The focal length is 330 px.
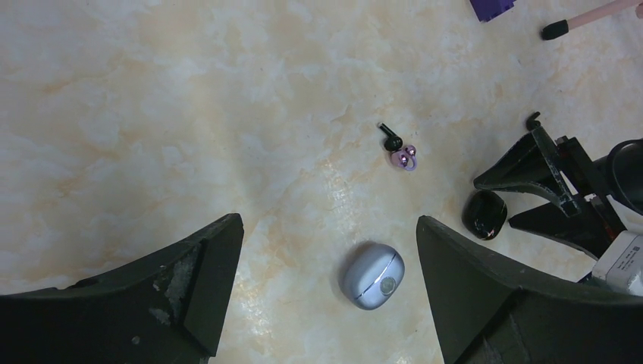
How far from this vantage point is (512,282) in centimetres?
7.6

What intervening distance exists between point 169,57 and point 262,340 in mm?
251

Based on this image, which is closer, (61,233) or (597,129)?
(61,233)

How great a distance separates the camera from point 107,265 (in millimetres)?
244

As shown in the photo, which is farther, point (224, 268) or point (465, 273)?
point (224, 268)

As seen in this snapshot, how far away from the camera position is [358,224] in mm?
322

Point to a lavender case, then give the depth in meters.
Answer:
[372,274], 0.295 meters

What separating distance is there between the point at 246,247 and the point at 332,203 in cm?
8.9

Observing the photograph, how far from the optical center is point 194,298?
0.099 m

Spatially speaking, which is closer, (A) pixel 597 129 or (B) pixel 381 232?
(B) pixel 381 232

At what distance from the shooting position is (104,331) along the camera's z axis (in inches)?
2.37

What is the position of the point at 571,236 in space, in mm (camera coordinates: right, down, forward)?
(244, 55, 323)

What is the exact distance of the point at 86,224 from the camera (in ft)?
0.790

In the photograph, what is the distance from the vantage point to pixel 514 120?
408mm

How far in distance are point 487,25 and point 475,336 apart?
42.0 cm

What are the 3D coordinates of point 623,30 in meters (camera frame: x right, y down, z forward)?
(0.462, -0.235, 0.505)

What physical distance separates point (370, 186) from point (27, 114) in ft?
0.918

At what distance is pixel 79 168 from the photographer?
0.241 metres
